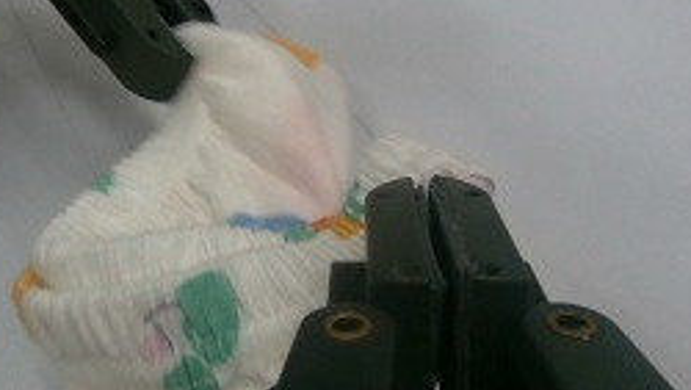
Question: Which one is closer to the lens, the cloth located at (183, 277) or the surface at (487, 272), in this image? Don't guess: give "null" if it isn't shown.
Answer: The surface at (487, 272).

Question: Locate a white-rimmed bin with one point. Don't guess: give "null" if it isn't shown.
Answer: null

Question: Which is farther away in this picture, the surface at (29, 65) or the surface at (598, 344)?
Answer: The surface at (29, 65).

